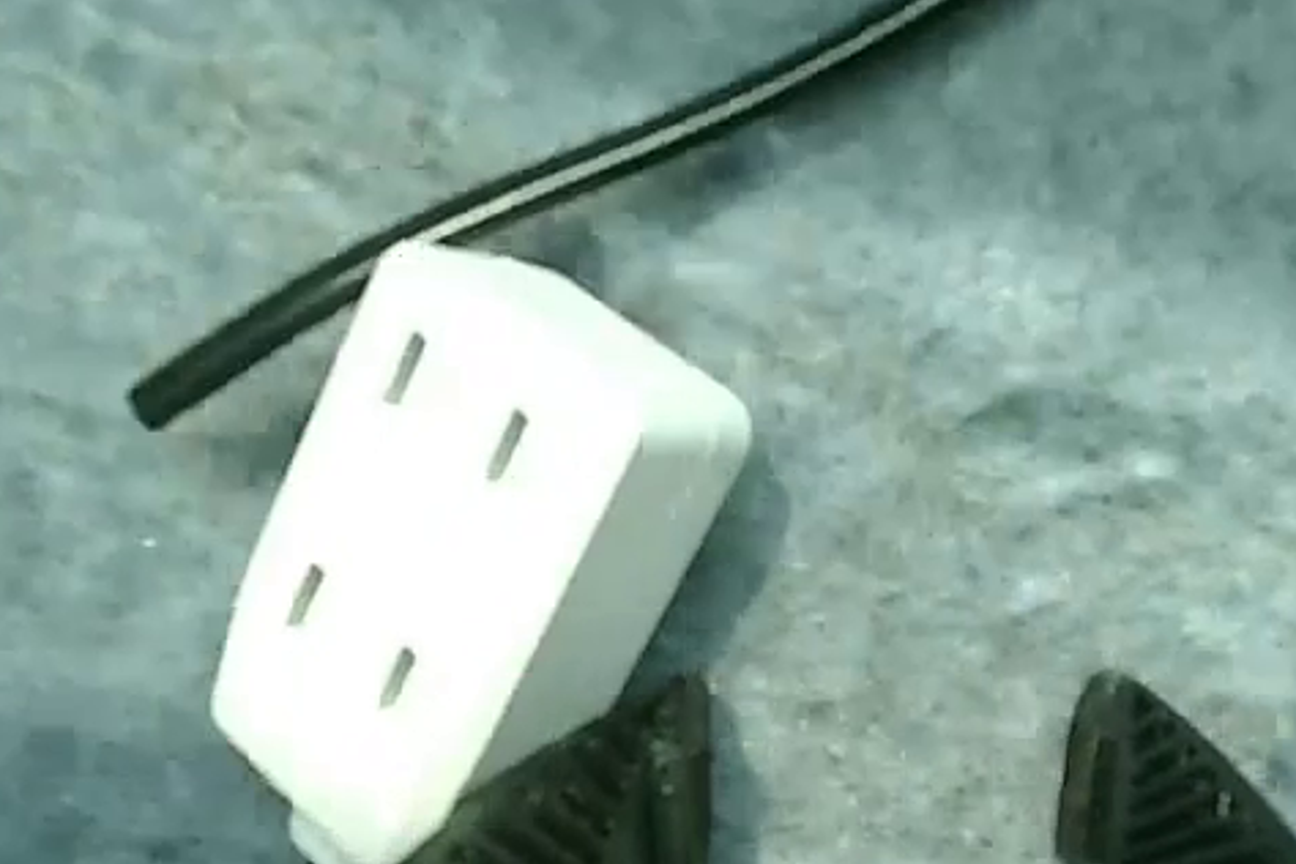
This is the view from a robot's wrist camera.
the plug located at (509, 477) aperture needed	3.3 centimetres.
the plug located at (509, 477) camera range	9.5 centimetres.
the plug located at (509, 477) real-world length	5.4 centimetres.
